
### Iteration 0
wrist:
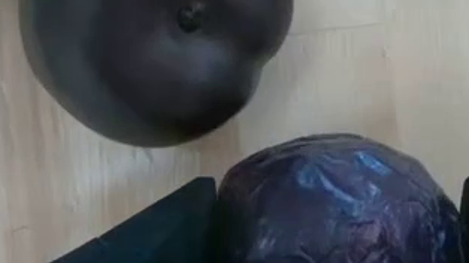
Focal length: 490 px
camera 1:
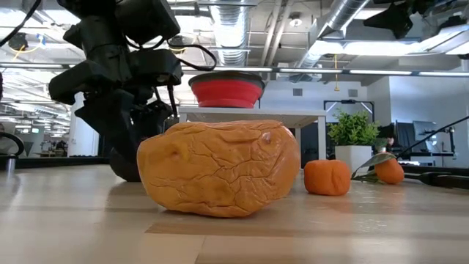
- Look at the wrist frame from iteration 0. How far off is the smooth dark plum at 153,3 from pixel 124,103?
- 2.0 cm.

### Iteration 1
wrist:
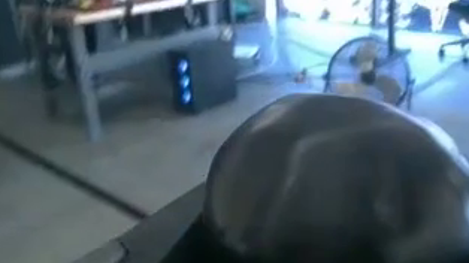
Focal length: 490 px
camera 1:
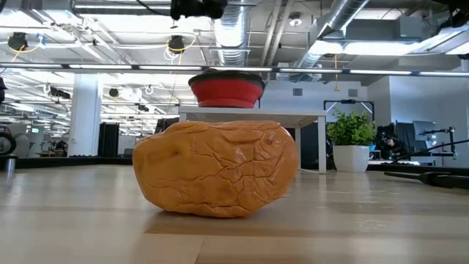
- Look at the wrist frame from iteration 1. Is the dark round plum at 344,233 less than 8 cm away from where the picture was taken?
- Yes.
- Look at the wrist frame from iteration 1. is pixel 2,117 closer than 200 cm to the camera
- No.
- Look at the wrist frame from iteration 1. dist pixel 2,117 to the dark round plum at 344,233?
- 424.7 cm.
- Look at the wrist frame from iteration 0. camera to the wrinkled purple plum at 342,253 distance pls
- 8.1 cm.
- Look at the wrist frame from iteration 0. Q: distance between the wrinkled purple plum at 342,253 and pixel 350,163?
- 1.7 cm.
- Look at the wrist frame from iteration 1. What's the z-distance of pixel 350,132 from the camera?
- 7.1 cm.
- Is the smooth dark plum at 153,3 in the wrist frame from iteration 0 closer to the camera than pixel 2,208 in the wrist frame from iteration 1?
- Yes.
